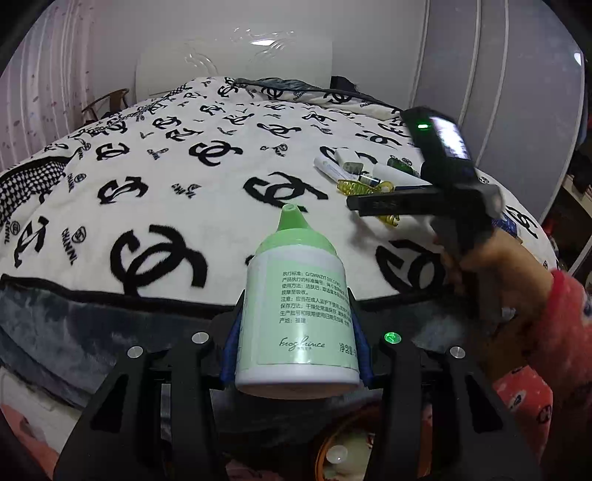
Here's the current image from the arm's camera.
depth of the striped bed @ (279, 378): No striped bed in this image.
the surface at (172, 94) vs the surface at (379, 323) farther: The surface at (172, 94).
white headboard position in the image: (237, 56)
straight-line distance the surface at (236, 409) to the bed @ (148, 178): 35cm.
